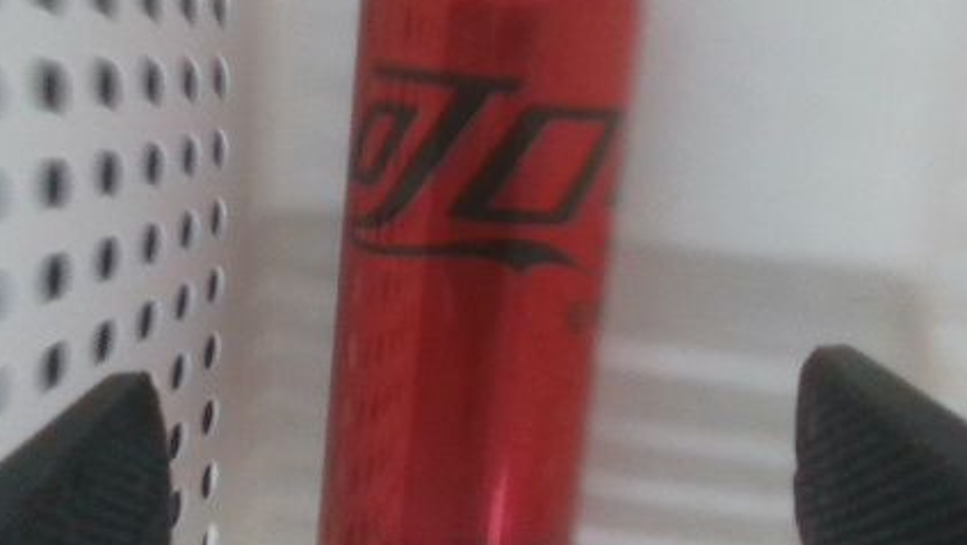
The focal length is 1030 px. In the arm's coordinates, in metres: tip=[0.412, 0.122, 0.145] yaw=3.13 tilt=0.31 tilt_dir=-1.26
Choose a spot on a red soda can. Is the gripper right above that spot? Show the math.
Red soda can: at (489, 231)
Going straight down, the gripper lands at: (521, 315)
Gap right in the picture ≈ -0.006 m
Gap up in the picture ≈ 0.016 m
Picture right, in the arm's axes = (cos(yaw), sin(yaw)) = (cos(3.13), sin(3.13)) = (-1.000, 0.012)
Picture up, in the arm's axes = (-sin(yaw), cos(yaw)) = (-0.012, -1.000)
Move = gap right * picture right + gap up * picture up = -0.006 * (-1.000, 0.012) + 0.016 * (-0.012, -1.000) = (0.006, -0.016) m
Target = tip + move = (0.412, 0.122) + (0.006, -0.016) = (0.418, 0.106) m
Length of the move = sqrt(0.006^2 + (-0.016)^2) = 0.017 m
Lined up (within 0.02 m)? 0.017 < 0.02, so yes
